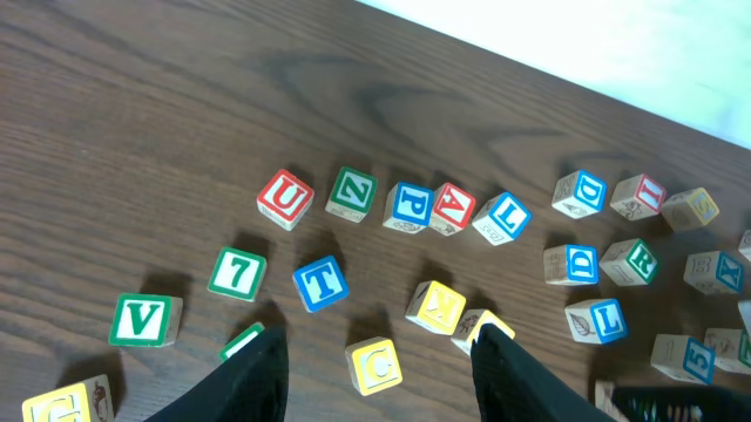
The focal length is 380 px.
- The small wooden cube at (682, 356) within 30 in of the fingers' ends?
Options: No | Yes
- Yes
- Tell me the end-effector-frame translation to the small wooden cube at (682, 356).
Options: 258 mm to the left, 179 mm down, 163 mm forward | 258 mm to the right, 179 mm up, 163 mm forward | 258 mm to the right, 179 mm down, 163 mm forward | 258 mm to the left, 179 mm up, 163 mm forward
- 258 mm to the right, 179 mm down, 163 mm forward
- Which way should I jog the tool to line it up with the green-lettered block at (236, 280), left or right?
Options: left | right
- left
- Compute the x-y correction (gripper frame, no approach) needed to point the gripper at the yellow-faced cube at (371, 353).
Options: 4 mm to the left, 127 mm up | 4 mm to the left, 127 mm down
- 4 mm to the left, 127 mm down
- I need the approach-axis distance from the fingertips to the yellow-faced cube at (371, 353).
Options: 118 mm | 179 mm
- 118 mm
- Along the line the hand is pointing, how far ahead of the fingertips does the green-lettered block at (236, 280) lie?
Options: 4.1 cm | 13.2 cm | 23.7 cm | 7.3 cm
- 13.2 cm
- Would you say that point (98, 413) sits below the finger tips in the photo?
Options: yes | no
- yes
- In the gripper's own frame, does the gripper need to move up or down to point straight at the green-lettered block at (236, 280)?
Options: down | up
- down
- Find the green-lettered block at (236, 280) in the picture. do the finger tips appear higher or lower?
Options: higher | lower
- lower
